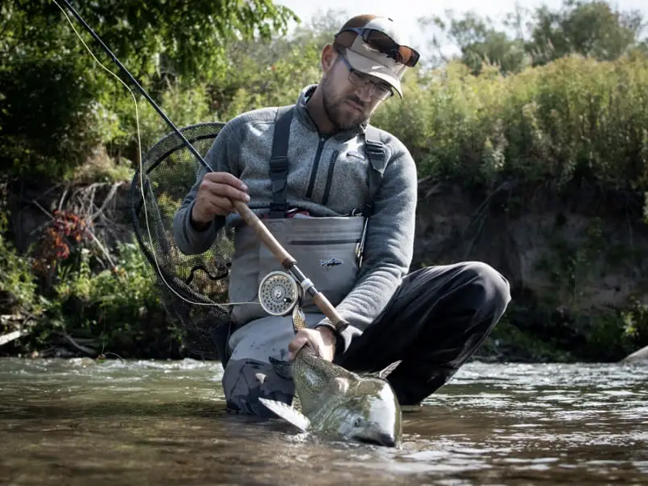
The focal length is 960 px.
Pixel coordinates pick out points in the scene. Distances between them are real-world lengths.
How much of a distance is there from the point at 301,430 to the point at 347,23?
1909mm

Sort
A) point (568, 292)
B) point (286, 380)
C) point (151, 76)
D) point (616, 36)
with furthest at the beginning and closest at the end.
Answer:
1. point (616, 36)
2. point (151, 76)
3. point (568, 292)
4. point (286, 380)

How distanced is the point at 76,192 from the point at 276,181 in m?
6.98

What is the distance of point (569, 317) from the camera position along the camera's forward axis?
31.2ft

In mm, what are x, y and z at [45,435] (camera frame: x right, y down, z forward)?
(-905, 626, 3129)

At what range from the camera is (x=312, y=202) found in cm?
413

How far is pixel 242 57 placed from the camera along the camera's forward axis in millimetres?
16651

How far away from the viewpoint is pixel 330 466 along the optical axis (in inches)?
101

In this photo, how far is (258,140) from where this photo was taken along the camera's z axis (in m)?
4.19

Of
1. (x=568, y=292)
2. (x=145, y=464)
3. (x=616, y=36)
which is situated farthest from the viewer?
(x=616, y=36)

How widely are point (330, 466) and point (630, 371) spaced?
5053 mm

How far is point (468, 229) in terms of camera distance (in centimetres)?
1022

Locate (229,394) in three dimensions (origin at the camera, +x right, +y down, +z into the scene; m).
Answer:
(-0.38, 0.61, 3.88)

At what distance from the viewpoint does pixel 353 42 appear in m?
4.14

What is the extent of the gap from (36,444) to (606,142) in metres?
8.16

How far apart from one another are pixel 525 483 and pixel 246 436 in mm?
1118

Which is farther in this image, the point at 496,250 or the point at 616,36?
the point at 616,36

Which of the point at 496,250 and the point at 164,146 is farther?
the point at 496,250

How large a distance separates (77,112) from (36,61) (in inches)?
30.5

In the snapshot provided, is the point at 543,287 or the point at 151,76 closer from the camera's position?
the point at 543,287

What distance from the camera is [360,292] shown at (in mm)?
3896

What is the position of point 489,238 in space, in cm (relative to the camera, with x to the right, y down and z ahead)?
(176, -5, 1021)

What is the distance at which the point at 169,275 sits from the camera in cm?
465
